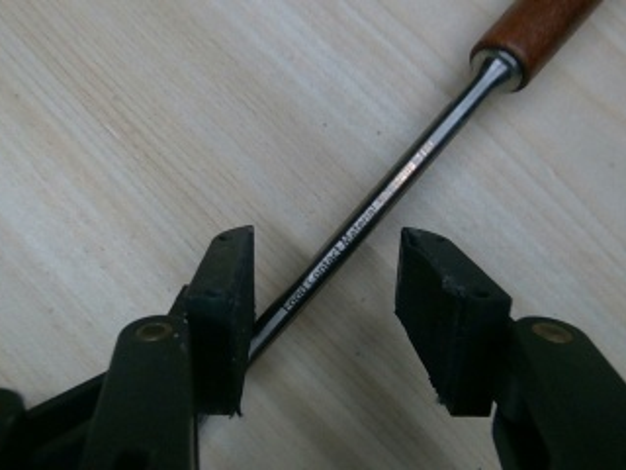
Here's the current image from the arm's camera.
The z-distance from the camera to pixel (118,257) is 0.114 metres.
Comparing how far pixel (402,369) and pixel (427,310) are from the camera, the nearer is pixel (427,310).
Pixel (45,329) sits 0.111 metres from the camera.
Pixel (157,251) appears at a camera distance of 0.115 metres.
From the viewpoint of this photo, pixel (488,220) is 0.121 metres away.
Taking depth into account, pixel (45,329) and pixel (427,310) are 0.100 metres apart.
Seen from the camera, pixel (366,34) lies at a depth of 0.125 metres.
